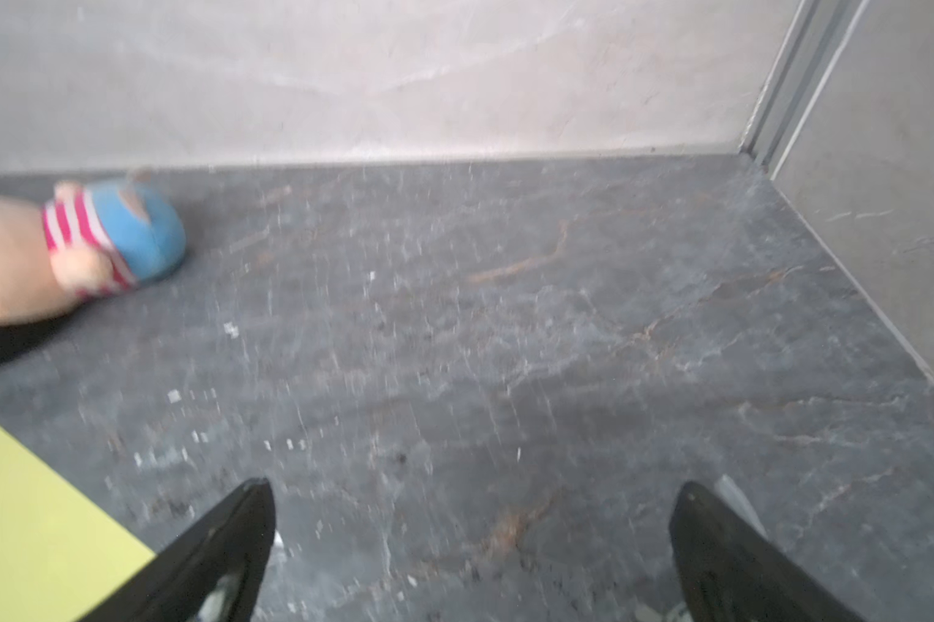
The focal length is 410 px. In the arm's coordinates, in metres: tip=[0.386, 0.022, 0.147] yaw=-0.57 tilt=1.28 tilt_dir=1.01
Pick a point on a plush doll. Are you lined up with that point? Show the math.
Plush doll: at (10, 261)
Where the gripper would land if lowered vertically: (481, 616)
Error right in the image ≈ -0.300 m
Error up in the image ≈ 0.164 m
Image right, in the arm's axes = (cos(yaw), sin(yaw)) = (cos(-0.57), sin(-0.57)) = (0.842, -0.540)
Image up, in the arm's axes = (-sin(yaw), cos(yaw)) = (0.540, 0.842)
Move = error right × image right + error up × image up = -0.300 × (0.842, -0.540) + 0.164 × (0.540, 0.842) = (-0.164, 0.300) m
New position = tip + move = (0.386, 0.022) + (-0.164, 0.300) = (0.222, 0.322) m
Length of the move = √((-0.164)² + 0.300²) = 0.342 m
Lined up (within 0.02 m)? 0.342 ≥ 0.02, so no
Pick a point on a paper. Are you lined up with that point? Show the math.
Paper: at (22, 555)
Where the gripper would land if lowered vertically: (481, 616)
Error right in the image ≈ -0.238 m
Error up in the image ≈ 0.026 m
Image right, in the arm's axes = (cos(yaw), sin(yaw)) = (cos(-0.57), sin(-0.57)) = (0.842, -0.540)
Image up, in the arm's axes = (-sin(yaw), cos(yaw)) = (0.540, 0.842)
Move = error right × image right + error up × image up = -0.238 × (0.842, -0.540) + 0.026 × (0.540, 0.842) = (-0.186, 0.150) m
New position = tip + move = (0.386, 0.022) + (-0.186, 0.150) = (0.200, 0.172) m
Length of the move = √((-0.186)² + 0.150²) = 0.239 m
Lined up (within 0.02 m)? 0.239 ≥ 0.02, so no
